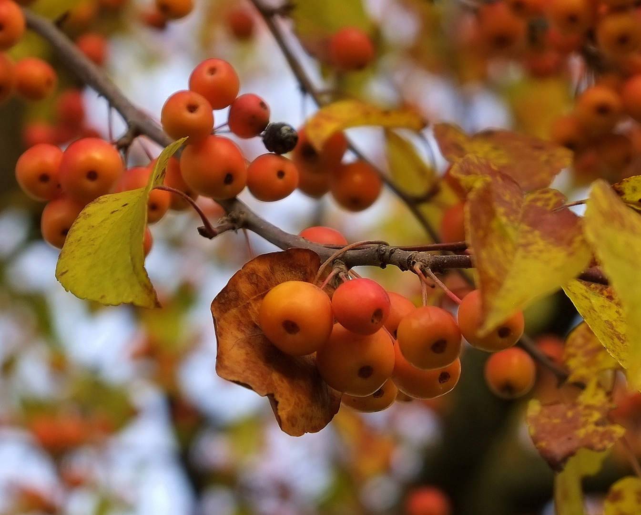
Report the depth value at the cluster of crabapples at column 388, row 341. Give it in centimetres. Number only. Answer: 15.7
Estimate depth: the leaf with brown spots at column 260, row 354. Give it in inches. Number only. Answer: 6.1
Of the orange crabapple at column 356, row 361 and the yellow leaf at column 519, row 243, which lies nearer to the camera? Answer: yellow leaf
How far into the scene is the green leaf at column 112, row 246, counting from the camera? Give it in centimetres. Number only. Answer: 15.7
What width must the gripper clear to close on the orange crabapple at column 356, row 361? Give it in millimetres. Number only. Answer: 12
